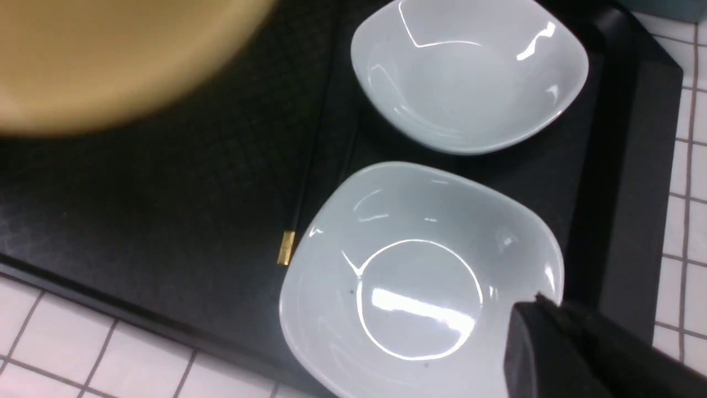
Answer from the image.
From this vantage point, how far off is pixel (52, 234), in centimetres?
30.0
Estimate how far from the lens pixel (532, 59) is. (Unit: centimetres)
32.6
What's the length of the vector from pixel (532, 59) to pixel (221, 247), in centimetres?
22.9
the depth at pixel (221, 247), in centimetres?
29.3
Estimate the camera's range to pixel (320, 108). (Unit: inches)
13.2
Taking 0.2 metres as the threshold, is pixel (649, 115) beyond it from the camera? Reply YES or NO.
YES
